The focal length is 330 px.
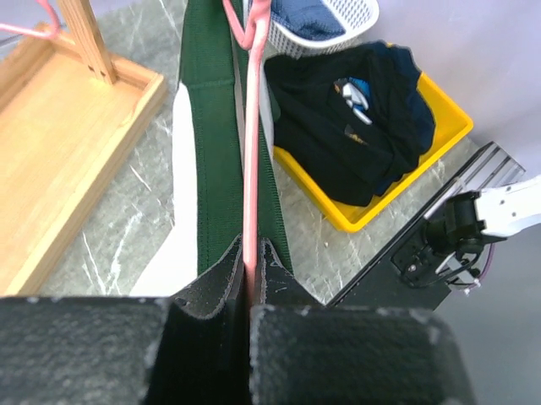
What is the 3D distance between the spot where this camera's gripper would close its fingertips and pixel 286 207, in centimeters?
43.7

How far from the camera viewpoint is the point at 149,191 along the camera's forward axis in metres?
0.552

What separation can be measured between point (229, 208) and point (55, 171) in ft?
1.652

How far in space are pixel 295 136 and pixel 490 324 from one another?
1.572 feet

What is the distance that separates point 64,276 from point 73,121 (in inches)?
10.41

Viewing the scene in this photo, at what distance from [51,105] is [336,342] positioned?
68.7 cm

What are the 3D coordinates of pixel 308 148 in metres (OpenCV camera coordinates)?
(0.063, -0.092, 0.538)

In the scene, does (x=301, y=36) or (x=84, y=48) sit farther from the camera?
(x=301, y=36)

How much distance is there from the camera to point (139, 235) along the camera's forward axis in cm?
52.5

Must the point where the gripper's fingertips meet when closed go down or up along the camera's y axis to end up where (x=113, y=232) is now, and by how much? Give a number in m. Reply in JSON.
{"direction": "down", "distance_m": 0.026}

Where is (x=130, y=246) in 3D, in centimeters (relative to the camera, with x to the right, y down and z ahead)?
(-21.8, 6.6, 51.7)

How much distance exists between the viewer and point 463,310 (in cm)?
58.0

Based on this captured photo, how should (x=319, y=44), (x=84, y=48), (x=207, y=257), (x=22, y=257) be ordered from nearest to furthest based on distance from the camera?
(x=207, y=257) < (x=22, y=257) < (x=84, y=48) < (x=319, y=44)

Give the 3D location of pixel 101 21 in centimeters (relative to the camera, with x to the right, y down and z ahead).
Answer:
(-33.5, -36.7, 65.4)

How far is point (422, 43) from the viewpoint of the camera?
70.5cm

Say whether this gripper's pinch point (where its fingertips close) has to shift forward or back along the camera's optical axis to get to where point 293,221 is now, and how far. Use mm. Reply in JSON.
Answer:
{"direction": "forward", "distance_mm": 430}

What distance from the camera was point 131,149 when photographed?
22.25 inches

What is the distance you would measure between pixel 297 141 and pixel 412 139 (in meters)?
0.220

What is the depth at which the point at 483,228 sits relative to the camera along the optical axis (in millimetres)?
461

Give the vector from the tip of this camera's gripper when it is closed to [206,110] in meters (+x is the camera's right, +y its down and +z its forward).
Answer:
(-0.024, -0.063, 0.010)

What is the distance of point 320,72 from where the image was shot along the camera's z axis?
23.24 inches

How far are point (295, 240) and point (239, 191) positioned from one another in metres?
0.422

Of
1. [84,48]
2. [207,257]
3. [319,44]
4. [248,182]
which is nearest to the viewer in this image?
[248,182]

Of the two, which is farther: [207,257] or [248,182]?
[207,257]

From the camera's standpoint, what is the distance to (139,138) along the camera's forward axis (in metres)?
0.577

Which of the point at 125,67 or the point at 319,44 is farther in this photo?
the point at 319,44

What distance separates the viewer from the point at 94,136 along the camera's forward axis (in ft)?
1.848
